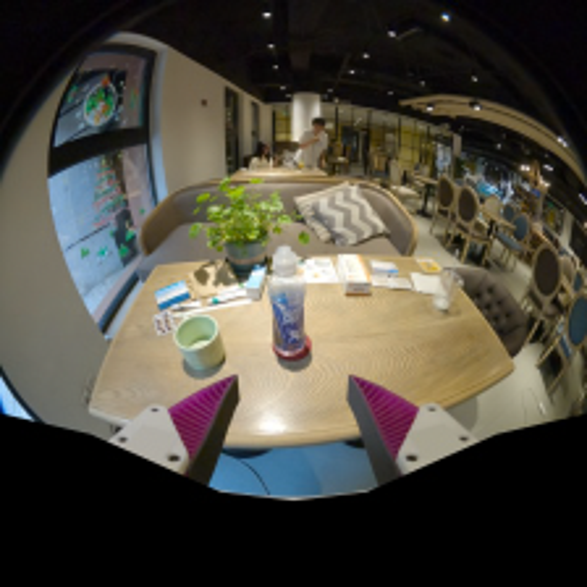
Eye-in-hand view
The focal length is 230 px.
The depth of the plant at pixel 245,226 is 62.8 centimetres.
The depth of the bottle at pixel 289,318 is 41.4 centimetres.
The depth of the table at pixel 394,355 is 48.9 centimetres.
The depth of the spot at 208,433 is 8.1 centimetres.
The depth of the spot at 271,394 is 41.7 centimetres.
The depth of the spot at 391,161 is 344.0 centimetres.
